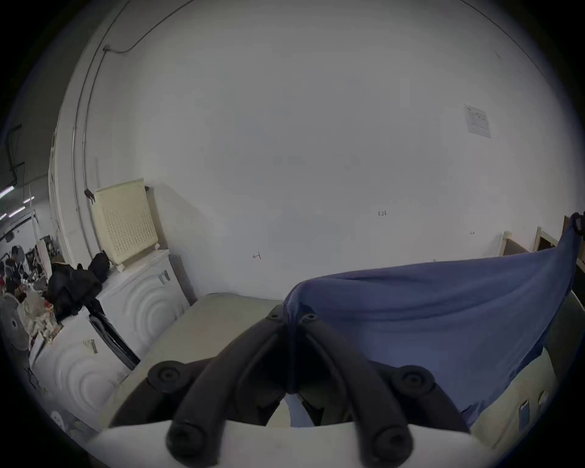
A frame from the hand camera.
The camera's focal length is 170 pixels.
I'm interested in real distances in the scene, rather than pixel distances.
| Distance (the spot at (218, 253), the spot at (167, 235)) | 46.8 cm |
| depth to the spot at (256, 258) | 92.3 cm |
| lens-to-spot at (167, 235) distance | 102.4 cm |
